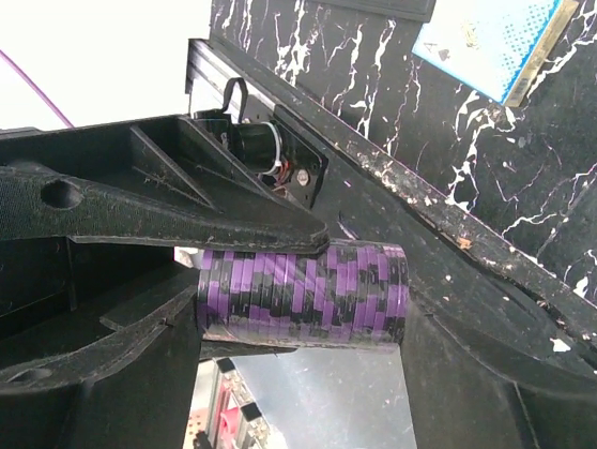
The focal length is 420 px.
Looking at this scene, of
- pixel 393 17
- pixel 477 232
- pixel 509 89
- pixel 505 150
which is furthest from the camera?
pixel 393 17

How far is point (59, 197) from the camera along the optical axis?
0.117m

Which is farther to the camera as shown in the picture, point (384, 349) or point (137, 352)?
point (384, 349)

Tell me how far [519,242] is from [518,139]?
72 millimetres

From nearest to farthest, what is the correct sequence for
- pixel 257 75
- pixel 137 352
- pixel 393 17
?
1. pixel 137 352
2. pixel 393 17
3. pixel 257 75

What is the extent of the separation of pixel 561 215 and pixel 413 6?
18.6 cm

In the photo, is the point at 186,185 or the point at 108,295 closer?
the point at 186,185

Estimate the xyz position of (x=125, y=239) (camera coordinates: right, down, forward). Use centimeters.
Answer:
(-5.1, 0.5, 12.5)

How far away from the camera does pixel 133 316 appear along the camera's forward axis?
15.5 centimetres

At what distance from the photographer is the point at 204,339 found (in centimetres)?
11.3

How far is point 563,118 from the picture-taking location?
0.261 meters

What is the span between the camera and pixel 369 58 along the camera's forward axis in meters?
0.393

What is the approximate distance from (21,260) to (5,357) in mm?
32

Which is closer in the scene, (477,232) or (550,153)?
(550,153)

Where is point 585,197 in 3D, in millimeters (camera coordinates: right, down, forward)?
(179, -17, 256)

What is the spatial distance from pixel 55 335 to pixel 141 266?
46 mm

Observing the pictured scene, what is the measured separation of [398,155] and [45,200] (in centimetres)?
31.4

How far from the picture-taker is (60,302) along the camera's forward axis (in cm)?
15.7

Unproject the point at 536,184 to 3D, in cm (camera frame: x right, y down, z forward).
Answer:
(16.1, -2.7, 28.0)

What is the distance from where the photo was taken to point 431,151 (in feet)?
1.144

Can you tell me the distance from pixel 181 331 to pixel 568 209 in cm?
26.2

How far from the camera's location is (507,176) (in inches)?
11.68

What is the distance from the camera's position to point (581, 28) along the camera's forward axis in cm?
24.7
